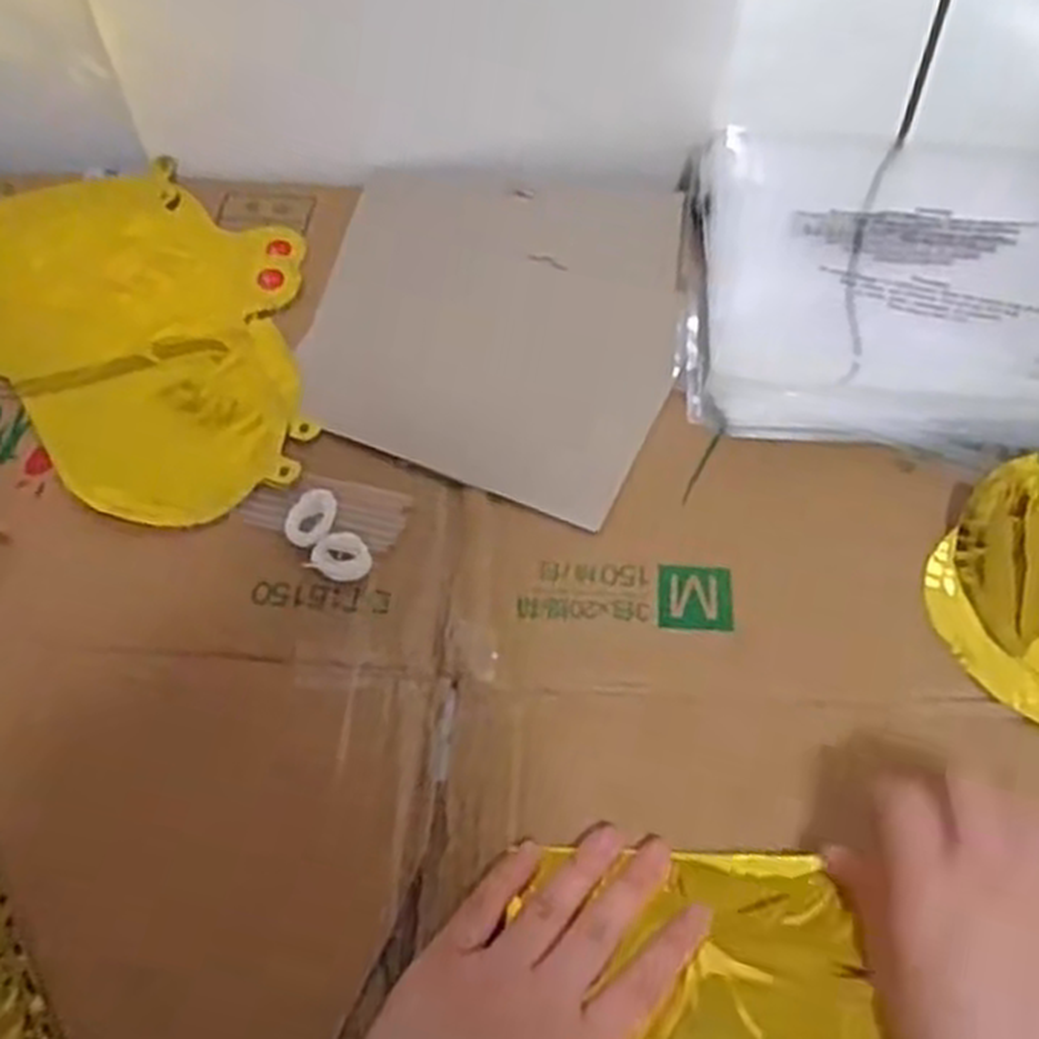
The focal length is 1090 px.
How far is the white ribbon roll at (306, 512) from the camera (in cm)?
51.2
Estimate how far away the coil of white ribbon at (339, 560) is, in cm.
50.0
